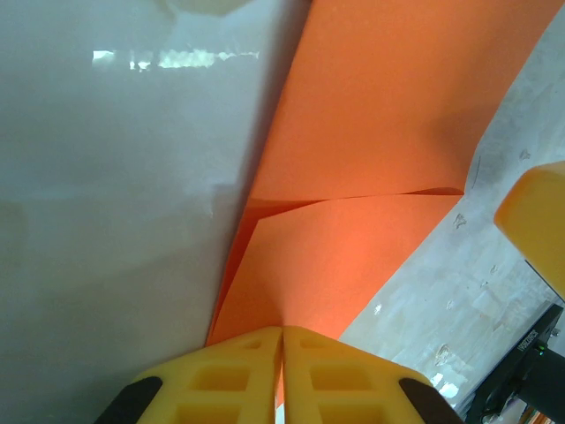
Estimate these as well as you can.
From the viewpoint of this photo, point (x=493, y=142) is 133 mm away.
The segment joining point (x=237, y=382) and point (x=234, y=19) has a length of 67 mm.
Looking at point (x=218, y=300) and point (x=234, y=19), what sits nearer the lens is point (x=234, y=19).
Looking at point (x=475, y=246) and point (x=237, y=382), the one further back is point (x=475, y=246).
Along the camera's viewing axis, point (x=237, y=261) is 73 mm out.
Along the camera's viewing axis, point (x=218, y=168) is 63 mm out.
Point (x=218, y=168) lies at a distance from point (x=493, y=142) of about 119 mm.
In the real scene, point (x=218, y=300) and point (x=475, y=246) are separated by 140 mm, point to point.
